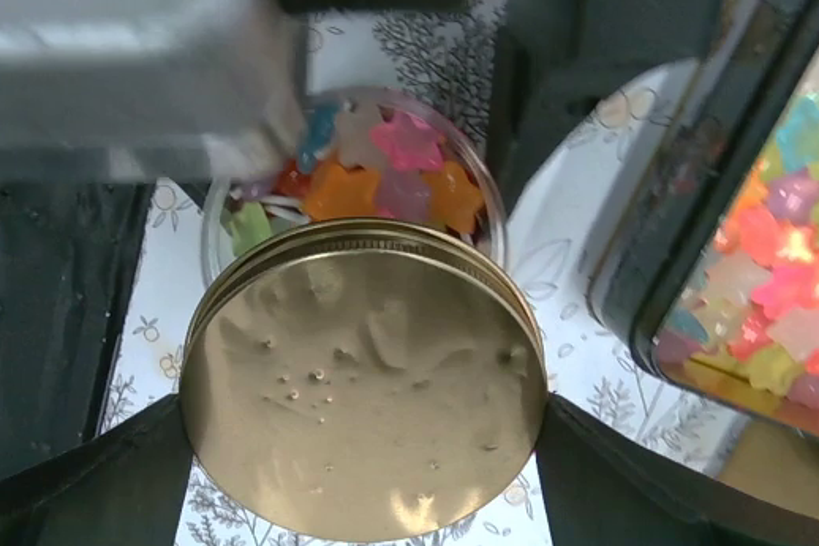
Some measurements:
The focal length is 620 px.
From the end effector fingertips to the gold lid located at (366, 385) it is 18 millimeters.
